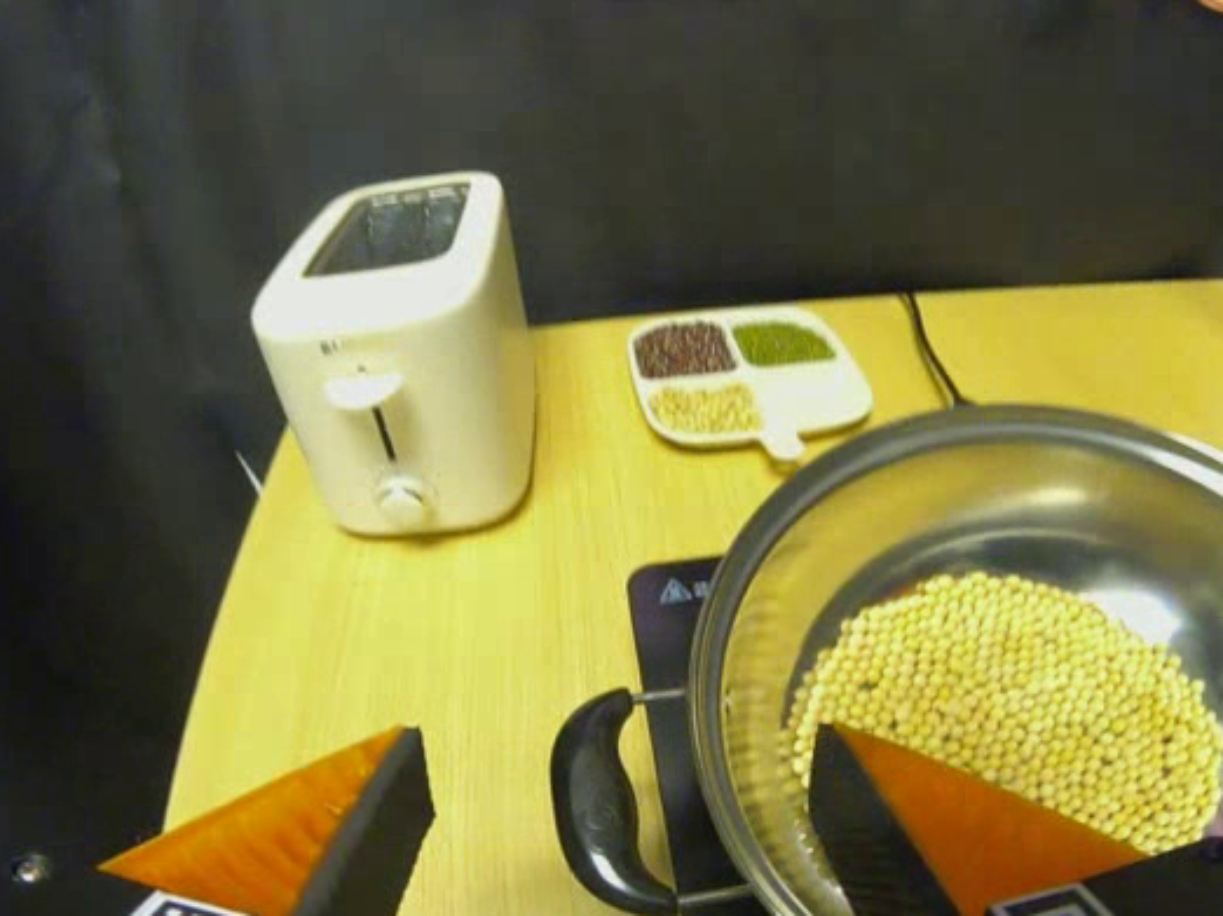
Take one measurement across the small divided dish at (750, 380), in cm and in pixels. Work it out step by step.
Real span ≈ 16.1 cm
Edges: (636, 385), (868, 385)
Span in pixels = 868 − 636 = 232 px
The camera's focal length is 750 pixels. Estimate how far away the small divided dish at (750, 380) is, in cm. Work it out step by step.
Depth = focal length × real span / span in pixels = 750 × 16.1 / 232 = 52.0 cm
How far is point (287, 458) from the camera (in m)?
0.463
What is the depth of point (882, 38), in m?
0.435
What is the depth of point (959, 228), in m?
0.561
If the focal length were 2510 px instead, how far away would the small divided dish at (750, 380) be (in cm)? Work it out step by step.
Depth = focal length × real span / span in pixels = 2510 × 16.1 / 232 = 174.2 cm
